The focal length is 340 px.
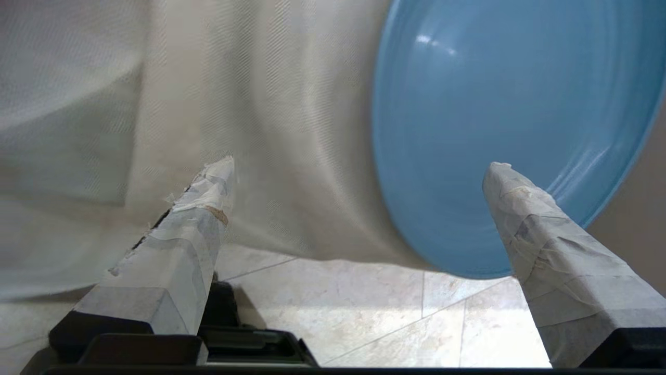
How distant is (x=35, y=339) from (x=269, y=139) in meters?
0.693

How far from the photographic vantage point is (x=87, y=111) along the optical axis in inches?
4.02

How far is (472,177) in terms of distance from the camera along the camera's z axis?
0.610 ft

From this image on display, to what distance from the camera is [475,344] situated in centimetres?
118.1

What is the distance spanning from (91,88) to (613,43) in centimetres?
25.6

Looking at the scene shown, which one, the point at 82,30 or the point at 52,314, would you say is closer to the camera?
the point at 82,30

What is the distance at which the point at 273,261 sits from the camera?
0.722m

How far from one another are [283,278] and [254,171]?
63.8cm

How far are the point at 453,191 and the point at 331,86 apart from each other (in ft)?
0.302

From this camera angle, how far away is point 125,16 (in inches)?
3.71

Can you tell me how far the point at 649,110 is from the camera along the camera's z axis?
0.664ft

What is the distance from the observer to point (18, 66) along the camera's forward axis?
8.9 cm

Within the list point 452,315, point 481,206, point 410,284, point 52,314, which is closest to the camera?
point 481,206

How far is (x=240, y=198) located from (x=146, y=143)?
0.045 metres

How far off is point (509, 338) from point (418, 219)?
138.1 cm

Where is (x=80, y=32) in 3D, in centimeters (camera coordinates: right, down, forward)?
(-6.9, -4.4, 9.2)

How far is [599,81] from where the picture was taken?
199 mm

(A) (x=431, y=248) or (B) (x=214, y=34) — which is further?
(A) (x=431, y=248)

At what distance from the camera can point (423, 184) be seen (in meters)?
0.168

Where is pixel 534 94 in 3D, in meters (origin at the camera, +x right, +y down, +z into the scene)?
(0.112, -0.055, 0.187)

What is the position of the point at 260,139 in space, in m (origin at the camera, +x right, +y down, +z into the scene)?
(-0.028, -0.020, 0.129)

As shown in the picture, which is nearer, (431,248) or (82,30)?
(82,30)

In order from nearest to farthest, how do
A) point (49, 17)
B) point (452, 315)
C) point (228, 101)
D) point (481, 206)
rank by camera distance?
1. point (49, 17)
2. point (228, 101)
3. point (481, 206)
4. point (452, 315)
